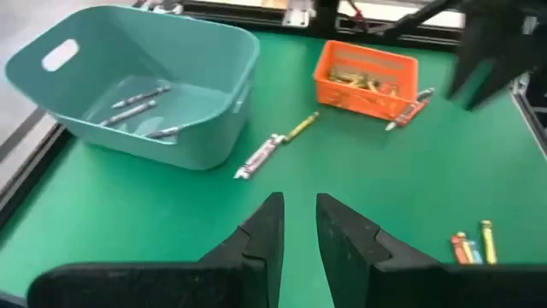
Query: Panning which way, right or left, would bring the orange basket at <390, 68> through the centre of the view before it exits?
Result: right
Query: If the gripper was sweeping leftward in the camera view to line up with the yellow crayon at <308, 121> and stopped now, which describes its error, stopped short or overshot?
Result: overshot
